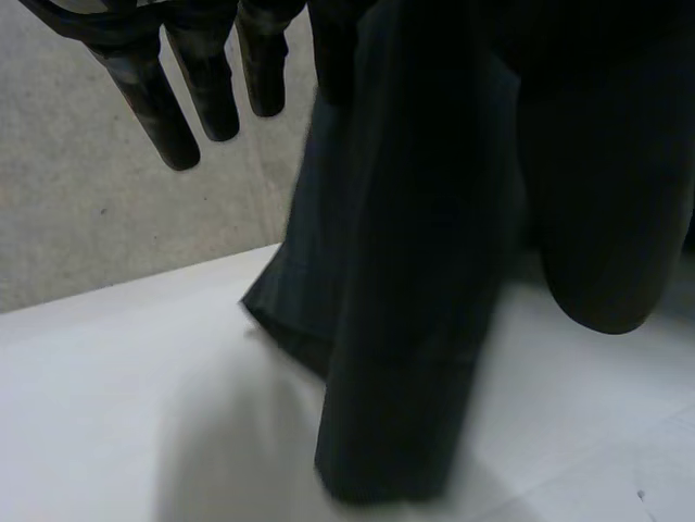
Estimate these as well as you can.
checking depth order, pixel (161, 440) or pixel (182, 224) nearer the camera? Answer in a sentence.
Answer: Of pixel (161, 440) and pixel (182, 224), the shallower in depth is pixel (161, 440).
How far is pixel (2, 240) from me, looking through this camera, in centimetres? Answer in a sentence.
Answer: The picture puts pixel (2, 240) at a depth of 53 cm.
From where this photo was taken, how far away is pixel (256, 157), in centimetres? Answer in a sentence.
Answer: Relative to the camera, pixel (256, 157) sits at a depth of 62 cm.
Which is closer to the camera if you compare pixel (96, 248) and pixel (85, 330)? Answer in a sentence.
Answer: In the depth comparison of pixel (96, 248) and pixel (85, 330), the closer one is pixel (85, 330).
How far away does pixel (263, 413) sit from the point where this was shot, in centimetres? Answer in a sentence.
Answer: Pixel (263, 413) has a depth from the camera of 22 cm.
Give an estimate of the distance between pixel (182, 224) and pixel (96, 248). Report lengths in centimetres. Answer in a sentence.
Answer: distance from pixel (182, 224) to pixel (96, 248) is roughly 12 cm
